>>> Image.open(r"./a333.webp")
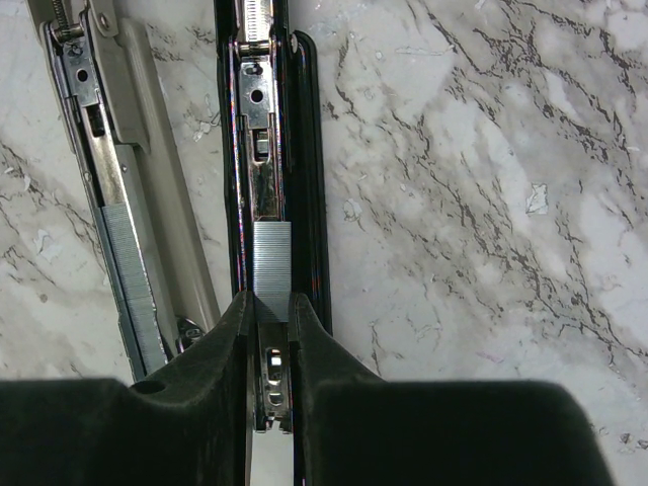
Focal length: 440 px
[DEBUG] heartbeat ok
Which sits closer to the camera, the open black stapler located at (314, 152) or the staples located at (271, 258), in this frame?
the staples

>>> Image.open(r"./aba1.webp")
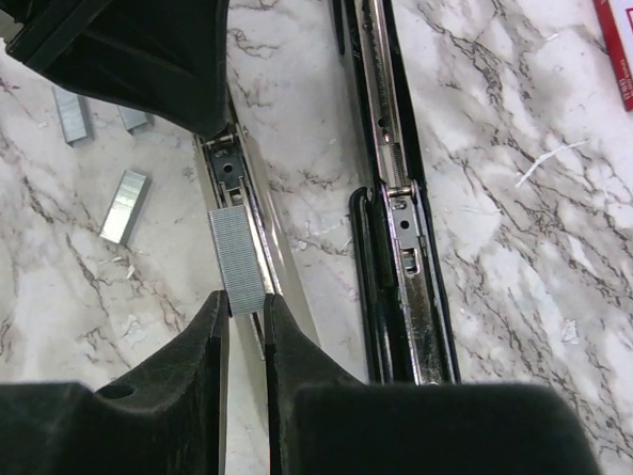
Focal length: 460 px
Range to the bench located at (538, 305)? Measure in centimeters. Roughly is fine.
approximately 23 centimeters

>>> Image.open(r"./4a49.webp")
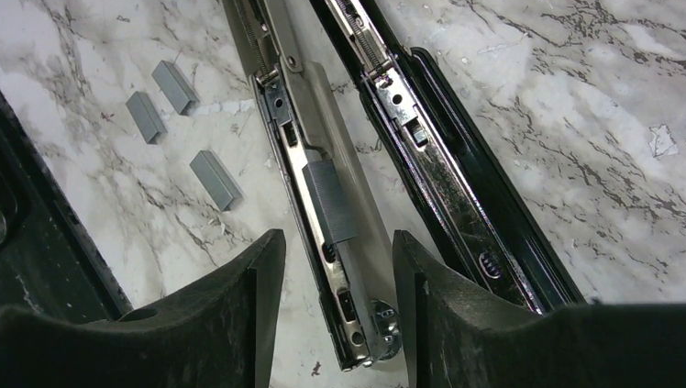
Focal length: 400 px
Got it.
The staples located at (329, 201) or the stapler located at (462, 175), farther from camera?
the staples

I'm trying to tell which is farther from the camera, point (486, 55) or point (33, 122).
point (33, 122)

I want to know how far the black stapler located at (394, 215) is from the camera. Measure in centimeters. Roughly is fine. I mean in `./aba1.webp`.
approximately 20 centimeters

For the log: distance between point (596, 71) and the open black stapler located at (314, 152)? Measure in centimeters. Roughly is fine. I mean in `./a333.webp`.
approximately 10 centimeters

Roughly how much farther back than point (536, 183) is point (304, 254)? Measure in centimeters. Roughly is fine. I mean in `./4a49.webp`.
approximately 5 centimeters

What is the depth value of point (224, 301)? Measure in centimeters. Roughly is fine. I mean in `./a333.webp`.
approximately 19 centimeters

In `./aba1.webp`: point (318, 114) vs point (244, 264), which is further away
point (318, 114)

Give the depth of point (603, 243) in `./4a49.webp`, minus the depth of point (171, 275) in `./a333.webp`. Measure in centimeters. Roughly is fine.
-3 centimeters

